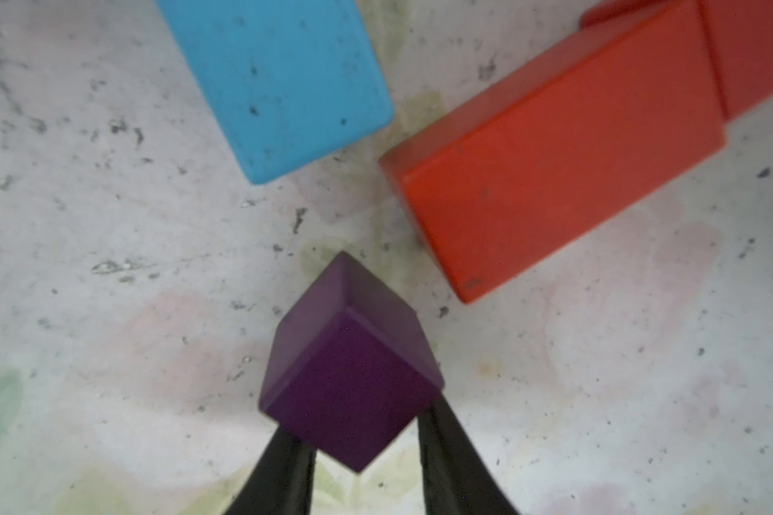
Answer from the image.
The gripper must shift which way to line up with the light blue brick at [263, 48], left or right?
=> Pretty sure it's left.
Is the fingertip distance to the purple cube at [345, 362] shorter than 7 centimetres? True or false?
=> true
